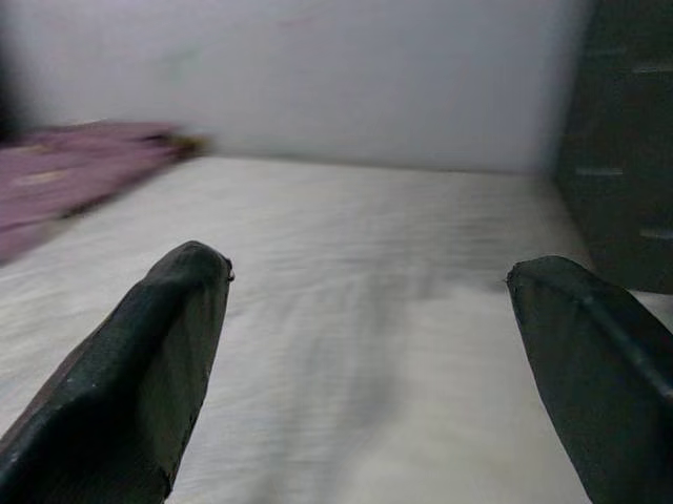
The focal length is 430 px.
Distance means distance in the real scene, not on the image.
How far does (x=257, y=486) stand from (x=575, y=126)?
36.18 inches

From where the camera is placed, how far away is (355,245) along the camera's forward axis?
87.3cm

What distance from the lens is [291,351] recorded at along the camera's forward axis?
0.618m

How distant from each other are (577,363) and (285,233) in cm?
86.1

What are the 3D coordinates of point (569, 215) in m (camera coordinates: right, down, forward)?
(0.490, -0.064, 0.900)

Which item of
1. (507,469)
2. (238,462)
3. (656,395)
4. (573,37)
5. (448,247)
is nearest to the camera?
(656,395)

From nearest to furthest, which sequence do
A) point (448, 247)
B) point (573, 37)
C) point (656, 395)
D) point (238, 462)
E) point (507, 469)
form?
point (656, 395) → point (507, 469) → point (238, 462) → point (448, 247) → point (573, 37)

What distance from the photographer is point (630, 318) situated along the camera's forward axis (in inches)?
2.67

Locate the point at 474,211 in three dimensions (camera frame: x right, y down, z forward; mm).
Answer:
(319, -80, 990)

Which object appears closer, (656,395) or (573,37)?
(656,395)

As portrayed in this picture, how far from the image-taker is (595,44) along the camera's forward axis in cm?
86.2

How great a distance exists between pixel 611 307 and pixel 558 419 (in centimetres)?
2.6

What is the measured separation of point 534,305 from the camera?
0.091 metres

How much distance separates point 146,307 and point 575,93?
3.598ft

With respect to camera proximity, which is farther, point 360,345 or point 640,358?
point 360,345

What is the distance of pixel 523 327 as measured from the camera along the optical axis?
0.098 meters

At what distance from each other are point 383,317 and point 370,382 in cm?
13.5

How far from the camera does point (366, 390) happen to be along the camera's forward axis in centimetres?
55.7

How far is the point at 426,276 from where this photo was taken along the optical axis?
30.53 inches

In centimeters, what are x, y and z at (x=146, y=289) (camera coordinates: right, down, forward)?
(-3.2, 0.7, 7.1)

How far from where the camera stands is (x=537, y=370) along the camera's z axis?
9.0 centimetres

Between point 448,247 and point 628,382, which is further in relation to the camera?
point 448,247
